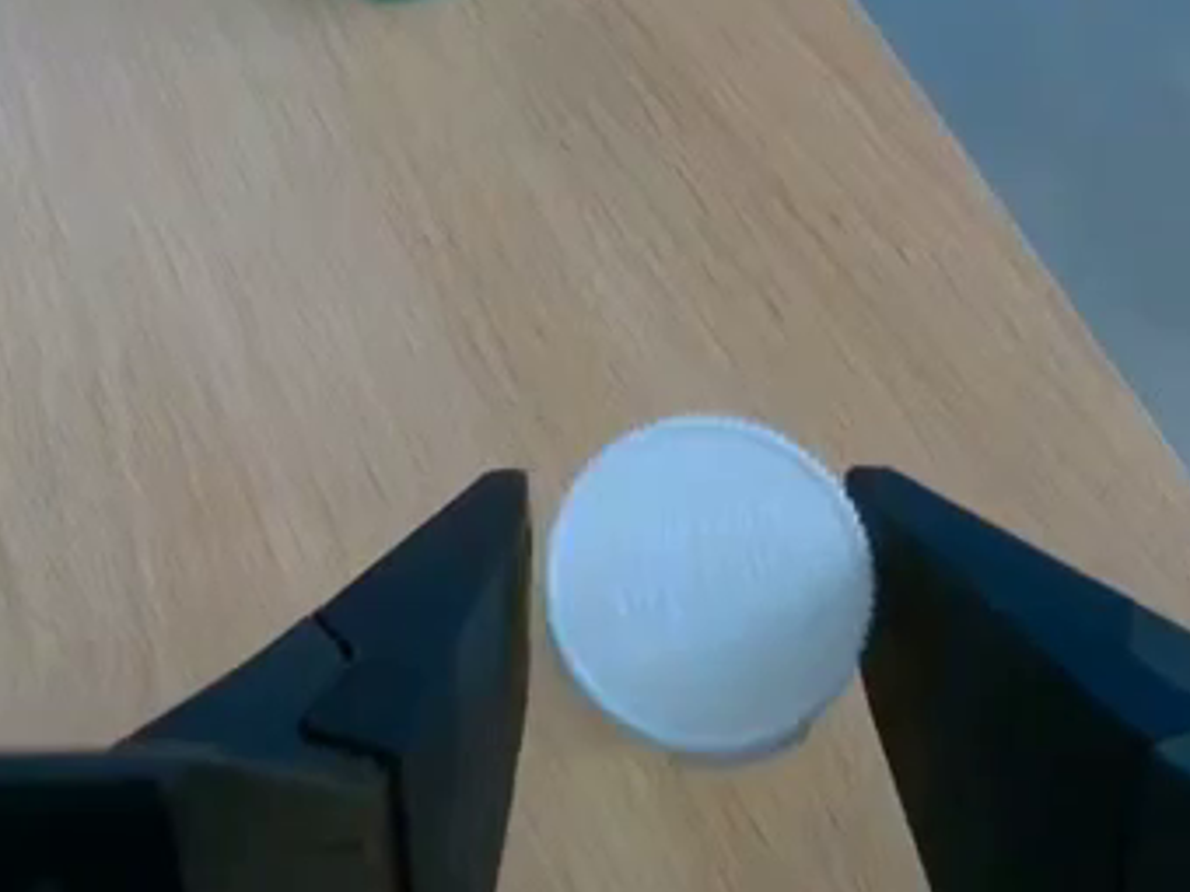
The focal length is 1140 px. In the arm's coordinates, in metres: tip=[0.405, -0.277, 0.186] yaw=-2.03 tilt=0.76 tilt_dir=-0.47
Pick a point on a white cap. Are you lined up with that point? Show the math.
White cap: pixel (708, 578)
Spot straight below the gripper: (707, 511)
Gap right in the picture ≈ -0.002 m
Gap up in the picture ≈ -0.010 m
Picture right, in the arm's axes = (cos(yaw), sin(yaw)) = (cos(-2.03), sin(-2.03)) = (-0.443, -0.896)
Picture up, in the arm's axes = (-sin(yaw), cos(yaw)) = (0.896, -0.443)
Move = gap right × picture right + gap up × picture up = -0.002 × (-0.443, -0.896) + (-0.010) × (0.896, -0.443) = (-0.008, 0.006) m
Goal = tip + move = (0.405, -0.277) + (-0.008, 0.006) = (0.397, -0.271) m
Length of the move = √((-0.008)² + 0.006²) = 0.010 m
Lined up (within 0.02 m)? 0.010 < 0.02, so yes
